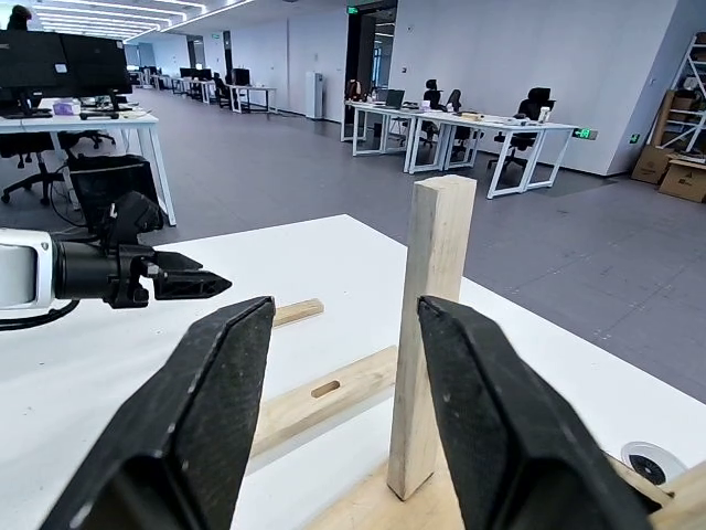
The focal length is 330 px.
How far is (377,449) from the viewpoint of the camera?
11.51 inches

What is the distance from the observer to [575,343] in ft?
1.415

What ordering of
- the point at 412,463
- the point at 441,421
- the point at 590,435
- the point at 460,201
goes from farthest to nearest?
the point at 412,463 → the point at 460,201 → the point at 441,421 → the point at 590,435

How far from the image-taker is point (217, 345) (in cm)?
6.9

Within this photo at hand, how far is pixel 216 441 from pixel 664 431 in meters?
0.436

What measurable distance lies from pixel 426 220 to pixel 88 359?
1.308 feet

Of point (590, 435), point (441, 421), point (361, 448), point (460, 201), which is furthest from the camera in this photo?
point (361, 448)

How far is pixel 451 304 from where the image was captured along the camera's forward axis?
8.7cm

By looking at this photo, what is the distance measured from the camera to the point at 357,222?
761 millimetres

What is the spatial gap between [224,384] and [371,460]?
10.01 inches

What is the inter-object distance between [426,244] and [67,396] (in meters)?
0.374

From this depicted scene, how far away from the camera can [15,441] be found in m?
0.284

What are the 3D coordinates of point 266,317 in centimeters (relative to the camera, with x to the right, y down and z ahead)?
(-2.3, 0.9, 9.5)

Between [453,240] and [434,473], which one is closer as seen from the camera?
[453,240]

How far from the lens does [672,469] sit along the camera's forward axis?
28.8 centimetres

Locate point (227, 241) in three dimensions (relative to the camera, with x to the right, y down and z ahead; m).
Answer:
(-0.235, -0.090, 0.653)

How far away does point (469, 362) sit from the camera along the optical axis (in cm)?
6.6

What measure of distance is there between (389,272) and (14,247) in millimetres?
455

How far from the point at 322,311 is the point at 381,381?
0.154 m

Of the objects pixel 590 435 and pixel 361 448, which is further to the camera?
pixel 361 448

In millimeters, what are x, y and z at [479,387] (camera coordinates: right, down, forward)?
(24, 18, 62)

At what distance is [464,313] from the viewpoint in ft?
0.261

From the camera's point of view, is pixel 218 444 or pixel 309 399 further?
pixel 309 399
